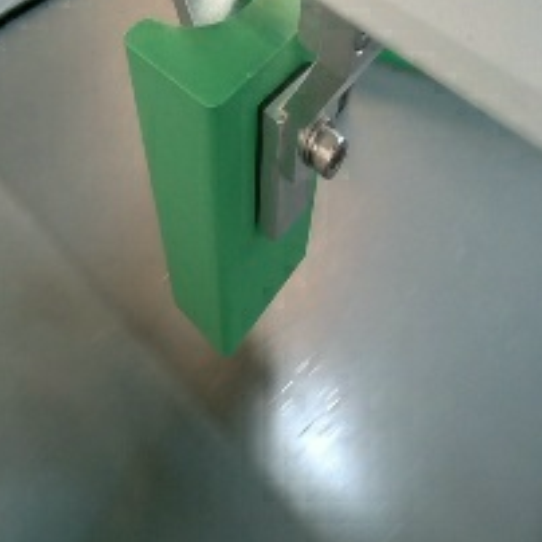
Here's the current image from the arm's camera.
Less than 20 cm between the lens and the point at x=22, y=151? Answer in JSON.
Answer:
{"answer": false}
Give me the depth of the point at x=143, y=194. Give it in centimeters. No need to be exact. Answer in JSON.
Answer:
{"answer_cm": 29}
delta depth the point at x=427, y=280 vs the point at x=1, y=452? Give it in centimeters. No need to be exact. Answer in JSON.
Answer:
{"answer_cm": 14}
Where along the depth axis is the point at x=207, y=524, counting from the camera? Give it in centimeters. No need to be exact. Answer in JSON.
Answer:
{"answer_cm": 16}
